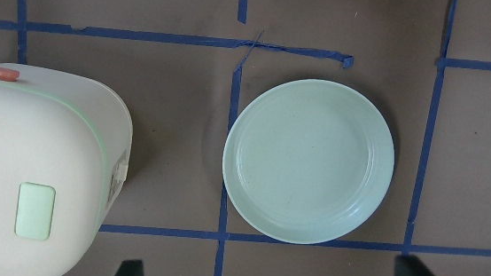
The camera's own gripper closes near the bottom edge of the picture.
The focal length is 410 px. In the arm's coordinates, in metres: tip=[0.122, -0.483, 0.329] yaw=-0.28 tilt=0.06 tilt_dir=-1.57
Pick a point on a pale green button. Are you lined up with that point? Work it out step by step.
Pale green button: pixel (35, 201)
Going straight down, the gripper lands at: (242, 127)
Error right in the image ≈ -0.161 m
Error up in the image ≈ -0.023 m
Image right, in the arm's axes = (cos(yaw), sin(yaw)) = (cos(-0.28), sin(-0.28)) = (0.961, -0.276)
Image up, in the arm's axes = (-sin(yaw), cos(yaw)) = (0.276, 0.961)
Move = error right × image right + error up × image up = -0.161 × (0.961, -0.276) + (-0.023) × (0.276, 0.961) = (-0.161, 0.022) m
Target = tip + move = (0.122, -0.483) + (-0.161, 0.022) = (-0.039, -0.461) m
Length of the move = √((-0.161)² + 0.022²) = 0.162 m
Lined up (within 0.02 m)? 0.162 ≥ 0.02, so no
